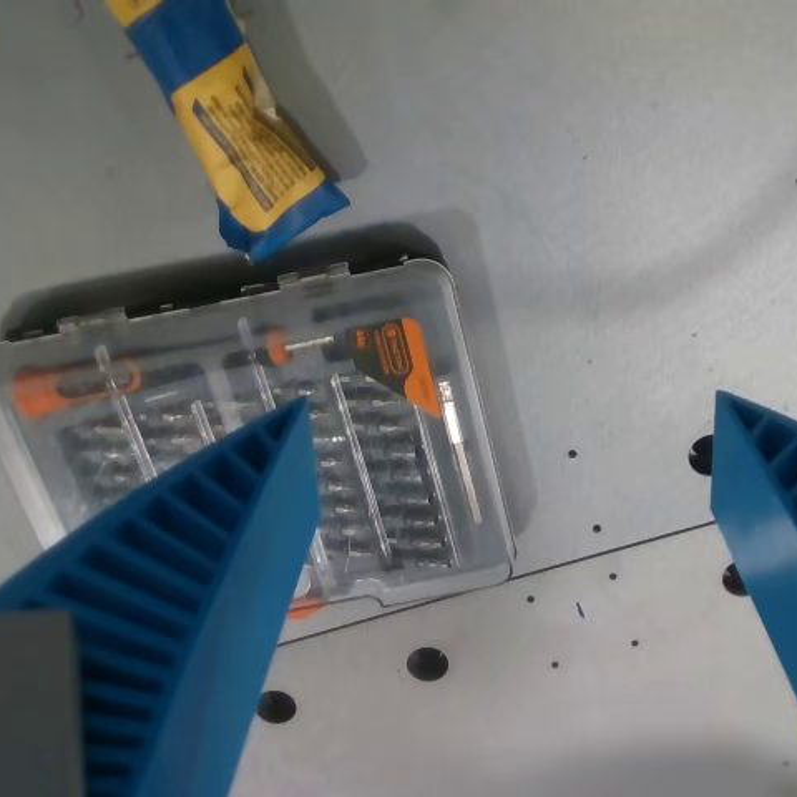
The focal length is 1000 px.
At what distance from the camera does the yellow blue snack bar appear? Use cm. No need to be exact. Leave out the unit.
32
